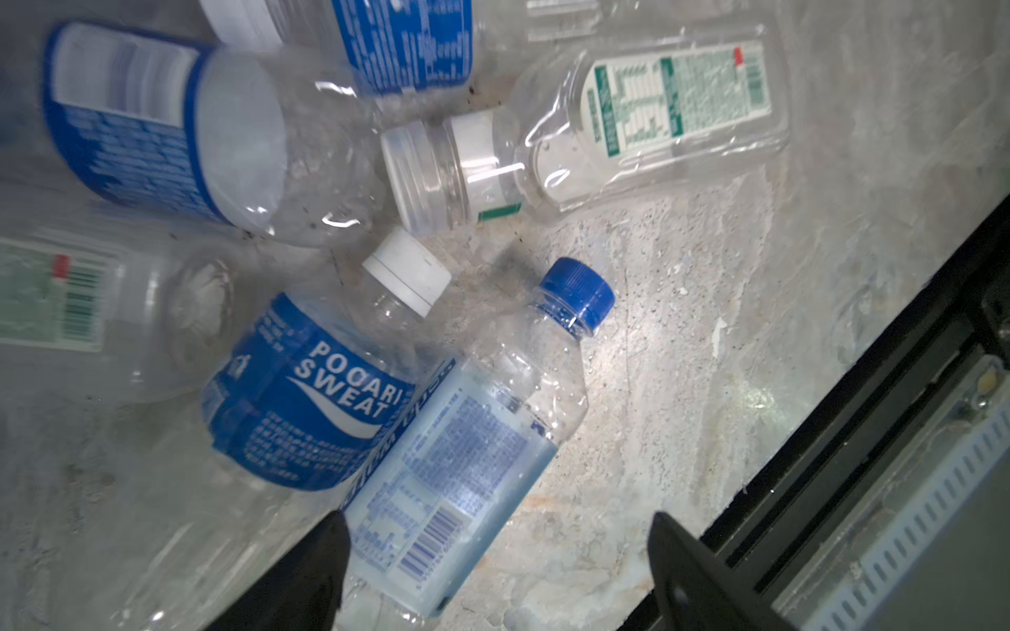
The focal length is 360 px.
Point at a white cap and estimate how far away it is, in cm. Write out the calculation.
Position in the image: (401, 264)
Edges: (392, 292), (427, 251)
Size in pixels = sqrt((427 - 392)^2 + (292 - 251)^2) = 54 px
Physical size: about 1.9 cm
Depth = focal length * physical size / size in pixels = 360 * 1.9 / 54 = 12.7 cm
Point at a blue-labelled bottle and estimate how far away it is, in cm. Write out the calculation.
Position in the image: (454, 478)
Edges: (418, 413), (526, 493)
Size in pixels = sqrt((526 - 418)^2 + (493 - 413)^2) = 134 px
Physical size: about 5.0 cm
Depth = focal length * physical size / size in pixels = 360 * 5.0 / 134 = 13.4 cm
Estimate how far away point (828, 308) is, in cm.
22.6
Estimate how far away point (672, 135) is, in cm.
13.2
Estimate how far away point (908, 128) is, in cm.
22.8
